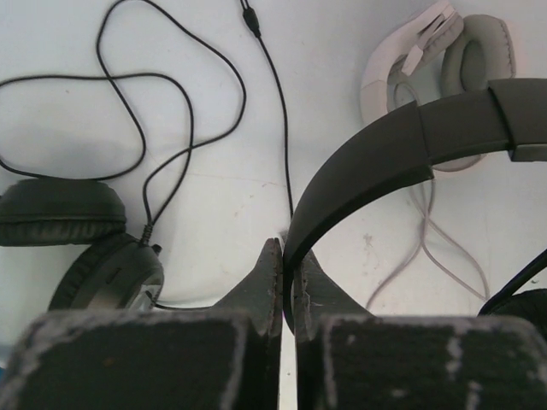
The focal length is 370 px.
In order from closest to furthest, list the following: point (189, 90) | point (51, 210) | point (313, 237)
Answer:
1. point (313, 237)
2. point (51, 210)
3. point (189, 90)

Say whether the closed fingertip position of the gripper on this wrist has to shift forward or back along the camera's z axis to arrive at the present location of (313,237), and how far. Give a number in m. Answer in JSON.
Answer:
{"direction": "back", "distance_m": 0.051}

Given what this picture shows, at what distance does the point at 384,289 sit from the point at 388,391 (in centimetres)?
42.1

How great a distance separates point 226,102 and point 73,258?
0.757 feet

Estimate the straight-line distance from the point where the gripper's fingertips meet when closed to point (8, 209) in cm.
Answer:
25.2

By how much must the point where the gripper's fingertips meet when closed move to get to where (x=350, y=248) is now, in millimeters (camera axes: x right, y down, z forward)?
(84, 32, 276)

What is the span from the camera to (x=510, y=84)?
7.5 cm

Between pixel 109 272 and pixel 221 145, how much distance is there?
0.19 meters

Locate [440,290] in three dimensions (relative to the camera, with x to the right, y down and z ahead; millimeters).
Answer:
(204, 105, 435)

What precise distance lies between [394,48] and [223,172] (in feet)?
0.75

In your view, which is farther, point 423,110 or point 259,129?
point 259,129

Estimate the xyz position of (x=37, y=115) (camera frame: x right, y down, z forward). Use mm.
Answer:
(-244, -92, 393)

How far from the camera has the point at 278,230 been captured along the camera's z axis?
41.4 centimetres

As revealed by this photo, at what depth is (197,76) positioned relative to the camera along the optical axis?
0.42 m

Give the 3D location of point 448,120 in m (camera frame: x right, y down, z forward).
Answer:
(0.037, -0.018, 0.076)

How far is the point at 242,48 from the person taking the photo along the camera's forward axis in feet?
1.44

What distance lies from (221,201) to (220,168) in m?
0.04

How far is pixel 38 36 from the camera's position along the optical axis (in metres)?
0.40

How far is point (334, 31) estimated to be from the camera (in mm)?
461

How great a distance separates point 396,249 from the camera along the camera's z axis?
17.08 inches

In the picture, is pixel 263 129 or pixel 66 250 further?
pixel 263 129

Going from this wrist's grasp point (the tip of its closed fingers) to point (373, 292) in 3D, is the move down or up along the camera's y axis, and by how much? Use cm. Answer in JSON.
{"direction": "down", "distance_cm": 8.4}

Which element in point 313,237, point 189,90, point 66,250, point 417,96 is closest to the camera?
point 313,237

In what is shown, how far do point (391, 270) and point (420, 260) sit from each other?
0.04 metres

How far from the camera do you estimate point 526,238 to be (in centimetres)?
46.4

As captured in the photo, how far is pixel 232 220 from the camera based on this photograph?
0.41m

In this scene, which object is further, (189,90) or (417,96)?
(417,96)
